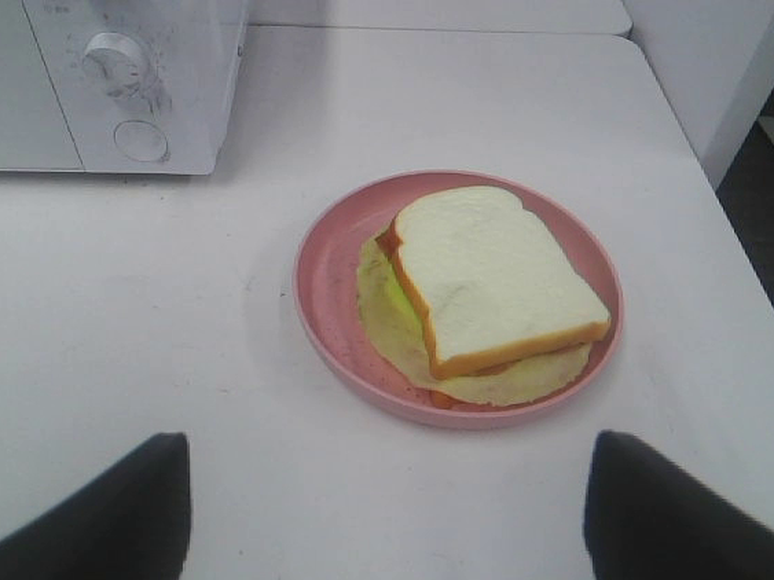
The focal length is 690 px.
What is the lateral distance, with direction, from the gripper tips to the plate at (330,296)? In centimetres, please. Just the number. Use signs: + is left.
3.4
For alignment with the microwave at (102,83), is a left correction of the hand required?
Yes.
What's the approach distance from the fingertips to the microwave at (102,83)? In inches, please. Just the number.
13.8
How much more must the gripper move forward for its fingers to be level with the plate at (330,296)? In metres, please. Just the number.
0.326
